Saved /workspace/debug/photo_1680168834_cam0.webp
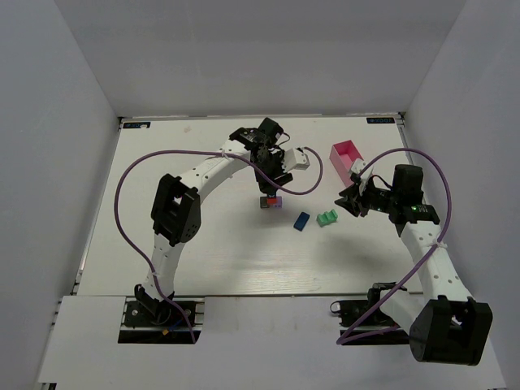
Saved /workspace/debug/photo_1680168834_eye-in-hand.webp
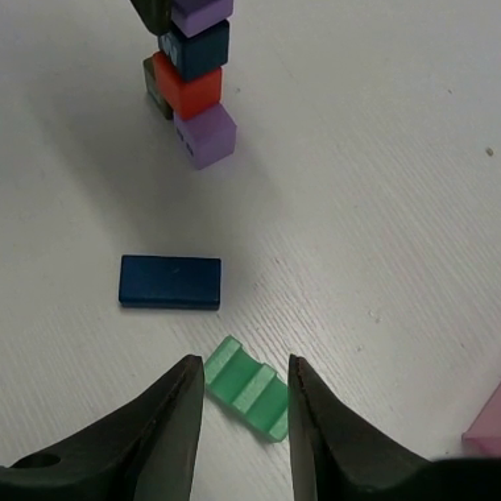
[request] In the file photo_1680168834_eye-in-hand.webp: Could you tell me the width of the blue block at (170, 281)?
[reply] I'd say 0.031 meters.
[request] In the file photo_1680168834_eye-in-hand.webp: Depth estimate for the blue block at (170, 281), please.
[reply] Its depth is about 0.309 meters.
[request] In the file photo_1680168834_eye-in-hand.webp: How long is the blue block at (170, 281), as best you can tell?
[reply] About 0.059 meters, I think.
